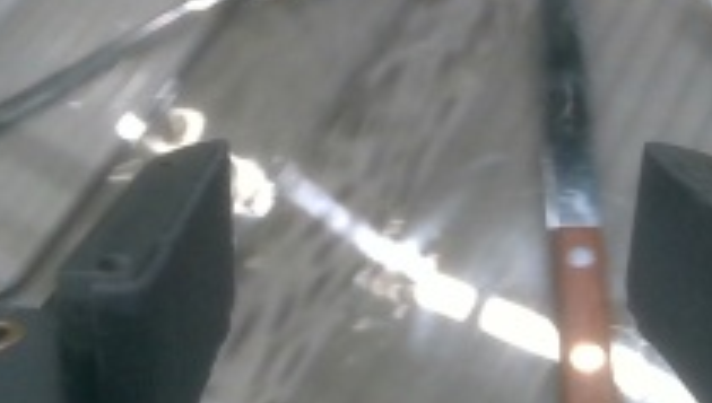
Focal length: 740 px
The spot at pixel [25, 184] has a depth from the camera of 10.4 inches.
Looking through the camera, the spot at pixel [157, 86] is about 10.6 inches away.
The range from the camera to the spot at pixel [683, 211] is 3.4 inches.
The spot at pixel [279, 309] lies at roughly 7.3 inches from the camera.
In terms of distance to the camera, between the spot at pixel [706, 28] and the spot at pixel [493, 377] the larger belongs to the spot at pixel [706, 28].
The estimated distance from the spot at pixel [25, 184] to the spot at pixel [157, 86] is 2.3 inches.
The photo places the spot at pixel [649, 99] at a depth of 9.3 inches.
